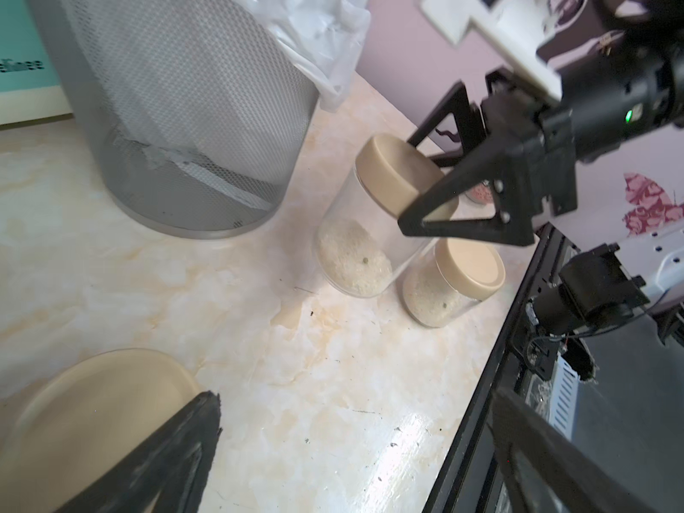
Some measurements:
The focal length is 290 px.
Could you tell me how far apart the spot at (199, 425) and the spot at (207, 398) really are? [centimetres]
0.7cm.
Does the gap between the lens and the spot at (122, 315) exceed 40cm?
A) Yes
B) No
B
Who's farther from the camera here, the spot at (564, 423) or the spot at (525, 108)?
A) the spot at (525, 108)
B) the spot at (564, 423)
B
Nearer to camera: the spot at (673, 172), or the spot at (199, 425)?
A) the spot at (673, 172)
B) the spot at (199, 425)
B
